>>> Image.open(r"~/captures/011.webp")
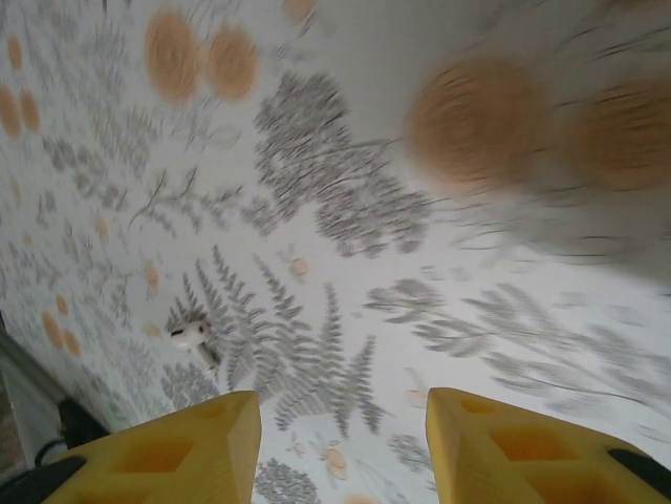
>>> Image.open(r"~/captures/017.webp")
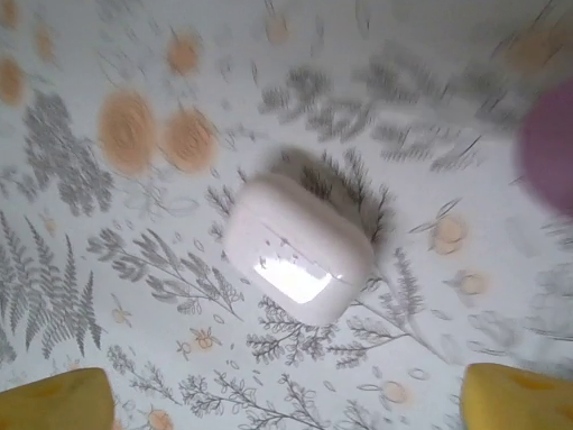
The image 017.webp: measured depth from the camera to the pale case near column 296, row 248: 16 cm
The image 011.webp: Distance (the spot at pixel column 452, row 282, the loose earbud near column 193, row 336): 15 cm
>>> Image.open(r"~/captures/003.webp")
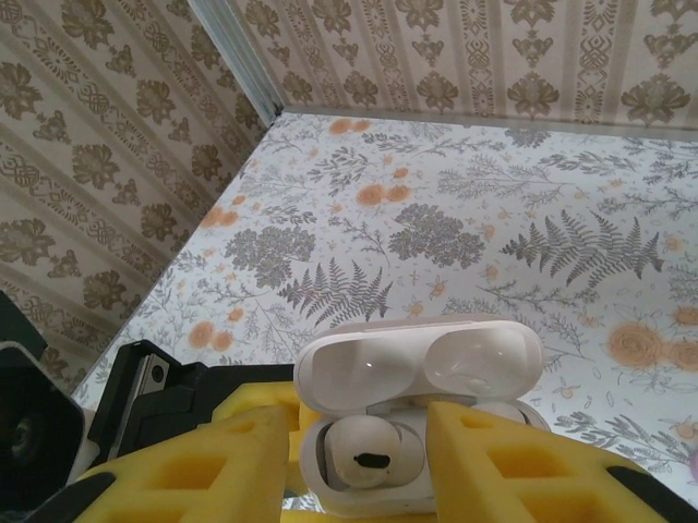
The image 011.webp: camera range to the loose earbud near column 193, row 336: 23 cm
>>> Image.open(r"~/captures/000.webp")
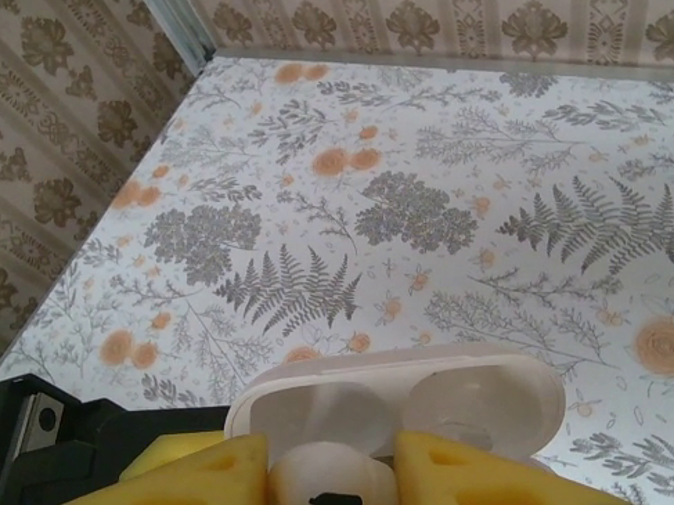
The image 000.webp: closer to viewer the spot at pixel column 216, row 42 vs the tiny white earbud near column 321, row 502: The tiny white earbud near column 321, row 502
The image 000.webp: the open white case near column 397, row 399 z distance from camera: 9 cm
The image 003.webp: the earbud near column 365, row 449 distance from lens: 10 cm
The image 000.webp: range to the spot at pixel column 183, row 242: 62 cm
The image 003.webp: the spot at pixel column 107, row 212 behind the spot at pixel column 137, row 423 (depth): 52 cm
